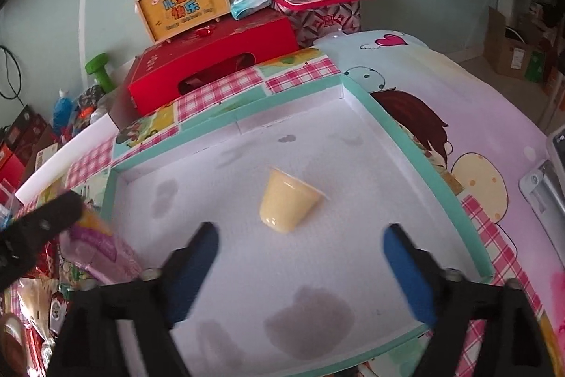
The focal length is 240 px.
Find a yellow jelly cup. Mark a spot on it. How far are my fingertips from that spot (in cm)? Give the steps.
Where the fingertips would meet: at (300, 225), depth ≈ 12.9 cm
Yellow jelly cup: at (287, 201), depth ≈ 16.7 cm
Ahead = object depth - fingertip depth = 16.7 - 12.9 = 3.8 cm
Right of the fingertips ≈ -0.9 cm
Down from the fingertips ≈ -0.7 cm
Total distance = √(ahead² + right² + down²) = √(3.8² + (-0.9)² + (-0.7)²) = 4.0 cm
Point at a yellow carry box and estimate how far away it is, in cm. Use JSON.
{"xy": [183, 2], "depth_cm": 42.0}
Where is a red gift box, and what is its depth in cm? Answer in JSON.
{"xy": [215, 61], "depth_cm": 40.0}
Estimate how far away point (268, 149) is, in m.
0.234
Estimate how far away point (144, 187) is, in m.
0.234
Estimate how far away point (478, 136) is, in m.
0.192
